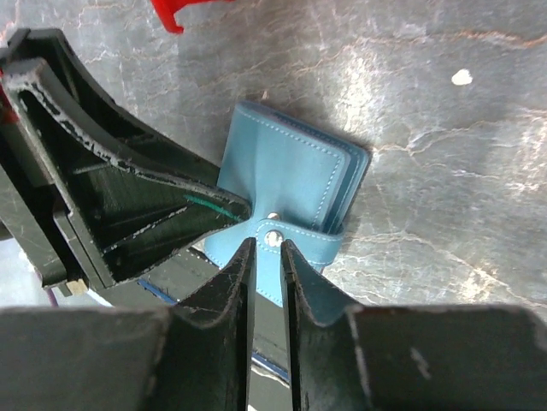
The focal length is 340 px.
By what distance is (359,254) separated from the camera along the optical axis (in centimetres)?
18.9

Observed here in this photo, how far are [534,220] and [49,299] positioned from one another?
18.73 inches

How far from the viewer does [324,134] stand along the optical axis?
0.171m

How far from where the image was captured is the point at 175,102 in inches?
9.01

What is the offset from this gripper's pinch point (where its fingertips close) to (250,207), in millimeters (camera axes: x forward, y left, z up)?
(45, 10, 17)

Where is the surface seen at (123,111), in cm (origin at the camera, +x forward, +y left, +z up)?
(17.8, 7.9, 5.1)

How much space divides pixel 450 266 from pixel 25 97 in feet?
0.621

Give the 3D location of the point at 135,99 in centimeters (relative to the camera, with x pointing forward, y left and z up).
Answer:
(24.9, 10.2, 8.0)

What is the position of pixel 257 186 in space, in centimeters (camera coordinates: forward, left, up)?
(18.8, 0.8, 1.1)

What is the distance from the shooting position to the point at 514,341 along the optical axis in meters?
0.032

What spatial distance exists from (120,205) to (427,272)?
6.12 inches

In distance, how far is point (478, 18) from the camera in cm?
13.2

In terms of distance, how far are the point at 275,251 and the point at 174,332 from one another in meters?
0.151

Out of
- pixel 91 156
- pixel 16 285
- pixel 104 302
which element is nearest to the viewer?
pixel 91 156

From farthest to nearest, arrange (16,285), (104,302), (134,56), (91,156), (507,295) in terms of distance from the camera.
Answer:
1. (16,285)
2. (104,302)
3. (134,56)
4. (507,295)
5. (91,156)

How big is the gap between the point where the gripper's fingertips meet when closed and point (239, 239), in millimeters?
63

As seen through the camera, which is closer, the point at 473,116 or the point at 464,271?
the point at 473,116

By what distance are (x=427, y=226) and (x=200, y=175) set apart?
13.1cm

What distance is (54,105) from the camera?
0.360 feet

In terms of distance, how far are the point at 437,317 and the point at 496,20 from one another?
0.145m

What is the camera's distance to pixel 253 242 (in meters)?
0.142

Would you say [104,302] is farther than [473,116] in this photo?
Yes

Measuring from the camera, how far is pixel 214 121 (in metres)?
0.216

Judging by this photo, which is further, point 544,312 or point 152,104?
point 152,104

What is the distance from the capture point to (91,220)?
0.144m

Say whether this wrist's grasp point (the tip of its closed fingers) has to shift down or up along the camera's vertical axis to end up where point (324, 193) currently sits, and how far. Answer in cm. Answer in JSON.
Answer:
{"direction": "up", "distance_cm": 2.4}

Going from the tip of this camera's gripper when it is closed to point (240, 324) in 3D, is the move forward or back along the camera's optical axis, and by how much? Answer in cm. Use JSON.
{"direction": "back", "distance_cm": 7.5}
